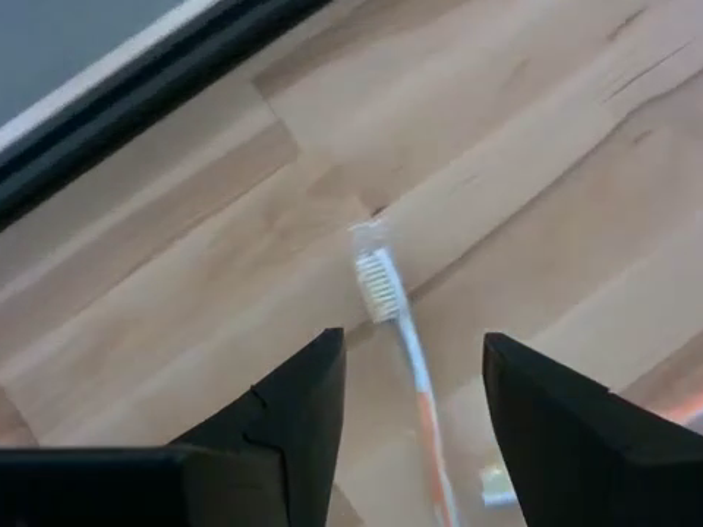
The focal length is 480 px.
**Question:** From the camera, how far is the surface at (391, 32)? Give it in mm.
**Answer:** 225mm

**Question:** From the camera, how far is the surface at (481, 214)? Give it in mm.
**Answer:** 218mm

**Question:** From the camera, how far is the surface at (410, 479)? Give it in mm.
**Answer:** 211mm

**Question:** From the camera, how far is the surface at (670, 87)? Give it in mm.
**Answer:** 218mm

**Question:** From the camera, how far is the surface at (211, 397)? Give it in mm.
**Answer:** 218mm

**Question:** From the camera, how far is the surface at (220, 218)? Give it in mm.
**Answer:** 223mm

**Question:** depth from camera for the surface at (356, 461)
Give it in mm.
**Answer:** 213mm

